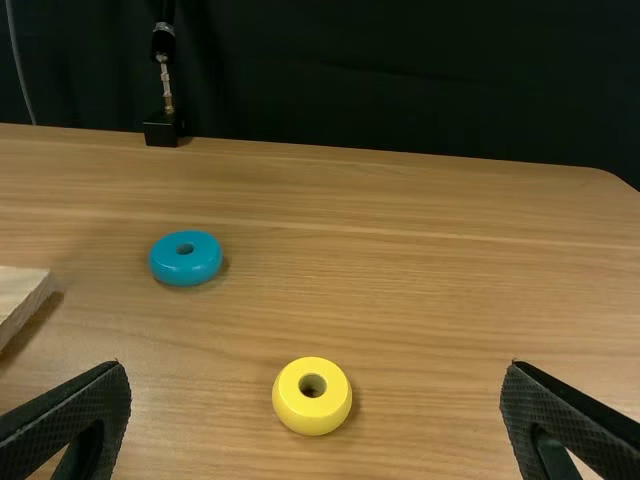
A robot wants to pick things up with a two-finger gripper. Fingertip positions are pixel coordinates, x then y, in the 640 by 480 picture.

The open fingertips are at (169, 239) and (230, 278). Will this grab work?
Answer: Yes

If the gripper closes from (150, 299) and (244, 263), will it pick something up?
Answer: No

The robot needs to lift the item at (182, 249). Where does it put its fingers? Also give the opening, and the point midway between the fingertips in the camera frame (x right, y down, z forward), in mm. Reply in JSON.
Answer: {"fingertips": [[137, 271], [233, 256]], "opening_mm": 83, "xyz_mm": [-113, 20, 347]}

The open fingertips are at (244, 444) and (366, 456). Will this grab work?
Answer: No

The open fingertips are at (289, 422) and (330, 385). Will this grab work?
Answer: No

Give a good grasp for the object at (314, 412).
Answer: [[256, 395], [366, 410]]

